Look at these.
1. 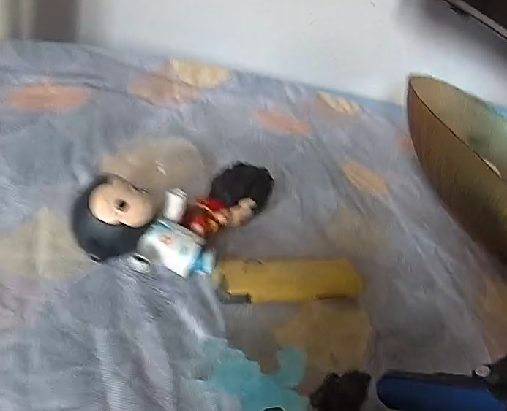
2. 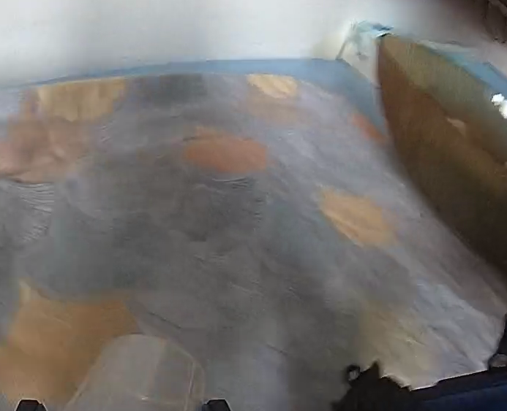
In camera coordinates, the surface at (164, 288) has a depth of 0.165 m.
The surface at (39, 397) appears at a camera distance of 0.115 m.
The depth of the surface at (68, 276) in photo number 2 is 0.152 m.
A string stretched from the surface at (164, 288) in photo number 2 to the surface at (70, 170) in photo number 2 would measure 0.074 m.
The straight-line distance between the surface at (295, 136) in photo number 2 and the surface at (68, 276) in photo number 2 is 0.183 m.
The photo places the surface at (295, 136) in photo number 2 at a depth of 0.291 m.
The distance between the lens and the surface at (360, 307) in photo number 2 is 0.195 m.
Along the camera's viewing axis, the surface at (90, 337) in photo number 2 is 0.138 m out.
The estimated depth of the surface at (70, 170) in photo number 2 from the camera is 0.192 m.
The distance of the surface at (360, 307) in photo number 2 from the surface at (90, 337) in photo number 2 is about 0.118 m.
